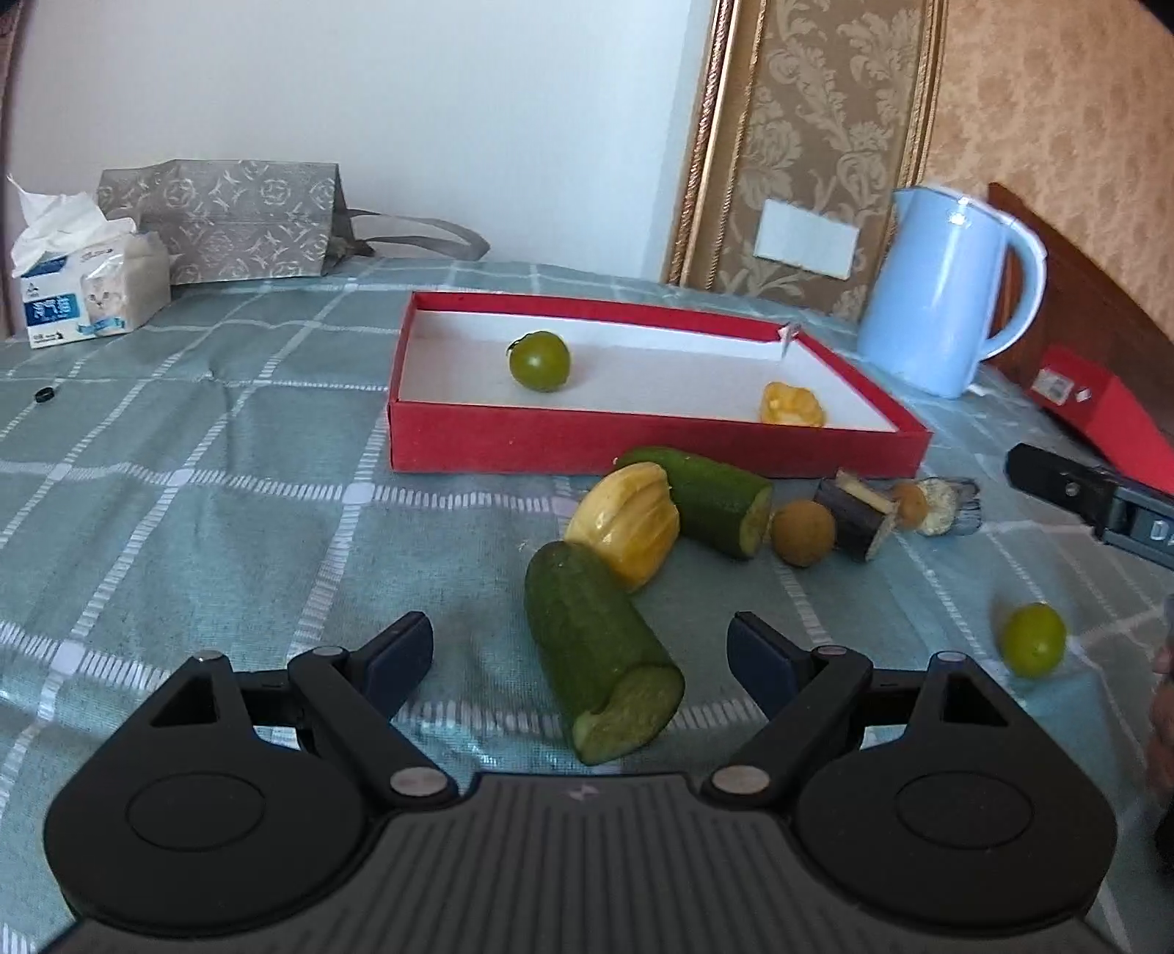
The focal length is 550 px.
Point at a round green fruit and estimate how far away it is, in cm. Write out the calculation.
Pixel: (540, 360)
Edges: (509, 369), (570, 355)
Apparent size = √((570 - 509)² + (369 - 355)²) = 63 px
Real size ≈ 3.6 cm
Distance = focal length × real size / apparent size = 550 × 3.6 / 63 = 31.4 cm
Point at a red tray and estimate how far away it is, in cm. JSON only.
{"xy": [514, 441], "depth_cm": 23.2}
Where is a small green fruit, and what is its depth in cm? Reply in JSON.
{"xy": [1033, 639], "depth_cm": 17.0}
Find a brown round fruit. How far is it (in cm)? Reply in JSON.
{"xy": [804, 533], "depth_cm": 21.6}
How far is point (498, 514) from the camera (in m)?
0.22
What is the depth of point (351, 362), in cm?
32.8
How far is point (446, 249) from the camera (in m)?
0.59
